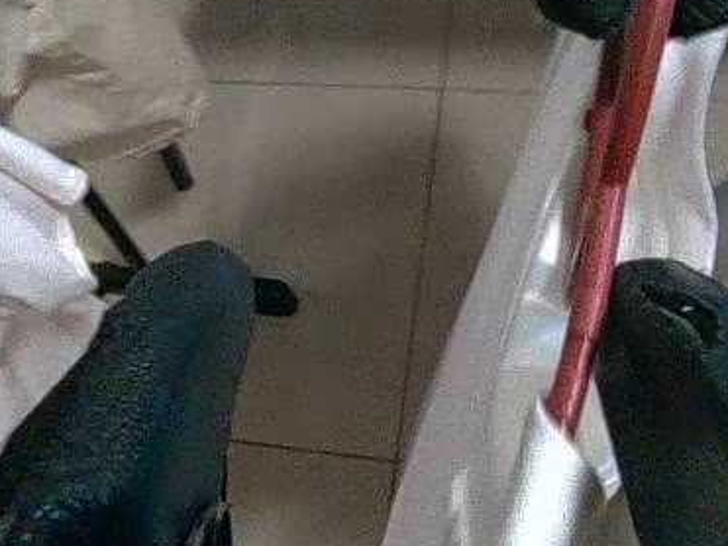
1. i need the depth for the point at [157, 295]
The camera is 8.2 centimeters from the point at [157, 295].
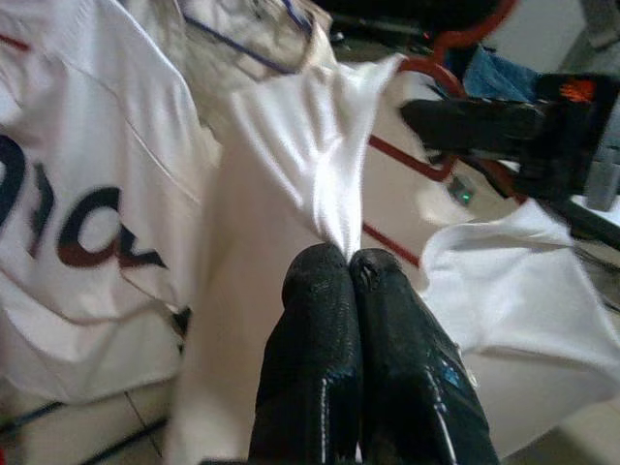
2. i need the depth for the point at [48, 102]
The camera is 35.5 centimeters from the point at [48, 102].
